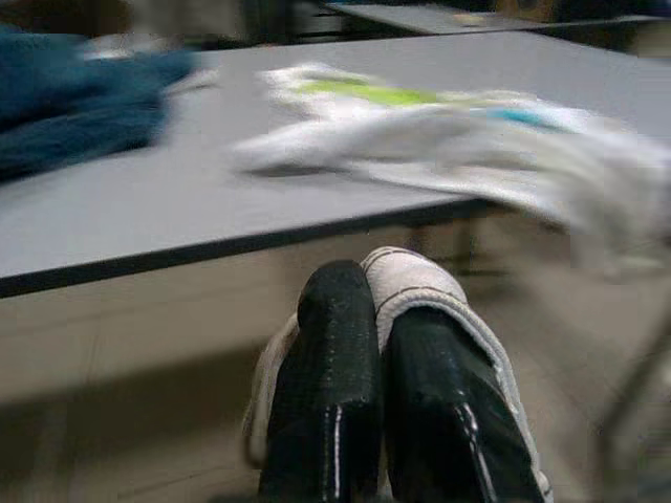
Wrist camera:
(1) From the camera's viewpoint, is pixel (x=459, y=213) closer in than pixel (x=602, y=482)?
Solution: yes
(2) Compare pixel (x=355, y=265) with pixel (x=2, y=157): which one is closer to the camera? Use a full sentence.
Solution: When pixel (x=355, y=265) and pixel (x=2, y=157) are compared by distance to the camera, the closer is pixel (x=355, y=265).
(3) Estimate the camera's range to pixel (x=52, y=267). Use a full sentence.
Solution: The camera is separated from pixel (x=52, y=267) by 26.4 cm.
